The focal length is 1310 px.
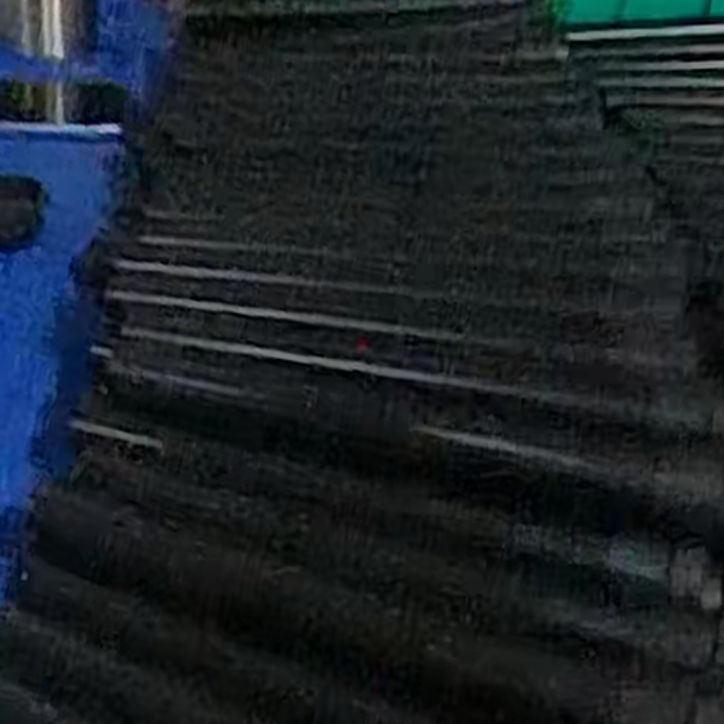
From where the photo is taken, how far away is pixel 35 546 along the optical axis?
0.481 meters

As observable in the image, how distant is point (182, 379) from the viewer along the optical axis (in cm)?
51.7

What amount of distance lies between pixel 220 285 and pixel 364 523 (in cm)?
13.8

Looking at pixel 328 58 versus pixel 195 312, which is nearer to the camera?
pixel 195 312

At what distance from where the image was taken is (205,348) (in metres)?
0.525

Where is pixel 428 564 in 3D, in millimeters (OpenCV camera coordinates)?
(23, 70, 455)

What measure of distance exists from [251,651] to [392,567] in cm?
5.5

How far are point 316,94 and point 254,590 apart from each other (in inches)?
21.25

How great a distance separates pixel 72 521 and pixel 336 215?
52.0cm

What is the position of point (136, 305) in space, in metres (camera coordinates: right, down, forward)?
(-0.096, -0.024, 0.556)

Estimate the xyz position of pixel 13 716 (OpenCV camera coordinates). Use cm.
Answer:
(-11.2, 11.4, 43.1)

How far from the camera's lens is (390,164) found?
946 millimetres

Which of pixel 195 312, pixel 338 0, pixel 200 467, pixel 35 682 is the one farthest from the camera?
pixel 338 0

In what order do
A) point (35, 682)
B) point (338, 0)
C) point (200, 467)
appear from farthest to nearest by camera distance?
1. point (338, 0)
2. point (200, 467)
3. point (35, 682)

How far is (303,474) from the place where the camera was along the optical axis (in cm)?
48.3

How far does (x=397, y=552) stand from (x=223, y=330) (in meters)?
0.129

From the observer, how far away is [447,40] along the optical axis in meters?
0.864

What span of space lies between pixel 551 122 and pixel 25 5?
14.66 inches

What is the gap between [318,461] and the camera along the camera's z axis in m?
0.485

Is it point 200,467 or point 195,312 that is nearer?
point 200,467

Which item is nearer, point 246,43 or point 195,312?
point 195,312

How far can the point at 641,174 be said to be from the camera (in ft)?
2.898

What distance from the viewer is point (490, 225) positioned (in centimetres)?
92.6
